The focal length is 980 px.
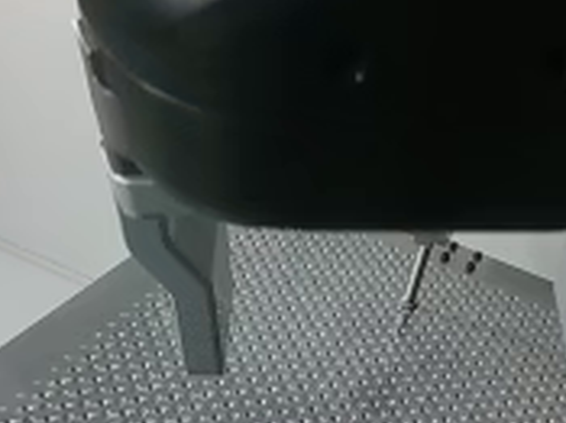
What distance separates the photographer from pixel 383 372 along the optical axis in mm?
867

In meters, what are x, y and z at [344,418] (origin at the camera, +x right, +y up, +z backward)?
(0.051, -0.172, -0.803)

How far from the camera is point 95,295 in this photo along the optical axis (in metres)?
0.89

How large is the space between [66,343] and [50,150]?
119.2 centimetres

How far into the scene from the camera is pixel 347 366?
866 mm

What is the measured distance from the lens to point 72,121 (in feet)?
6.24

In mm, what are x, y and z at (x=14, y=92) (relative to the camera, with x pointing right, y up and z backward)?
(-512, 226, -1940)

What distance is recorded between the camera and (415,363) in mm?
889

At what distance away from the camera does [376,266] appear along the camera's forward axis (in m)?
1.02

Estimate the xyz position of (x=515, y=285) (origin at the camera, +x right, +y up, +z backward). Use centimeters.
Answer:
(25.0, -7.9, -104.3)

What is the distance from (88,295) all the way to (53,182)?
1.15 m

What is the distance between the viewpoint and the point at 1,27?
1.89 m

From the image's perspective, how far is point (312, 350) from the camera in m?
0.88

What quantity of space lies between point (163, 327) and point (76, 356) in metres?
0.09

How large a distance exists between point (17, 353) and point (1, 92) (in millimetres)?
1248

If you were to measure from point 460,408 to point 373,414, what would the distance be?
85 millimetres

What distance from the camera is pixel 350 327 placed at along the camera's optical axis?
91.8 cm
